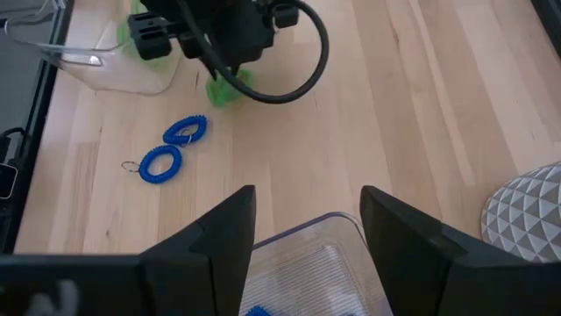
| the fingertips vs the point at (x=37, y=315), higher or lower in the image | higher |
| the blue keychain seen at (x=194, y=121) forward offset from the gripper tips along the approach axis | 0.276 m |
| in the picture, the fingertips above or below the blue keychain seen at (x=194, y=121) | below |
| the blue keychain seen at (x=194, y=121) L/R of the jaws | left |
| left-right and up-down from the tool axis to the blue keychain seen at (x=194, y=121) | 0.126 m to the left, then 0.032 m down |
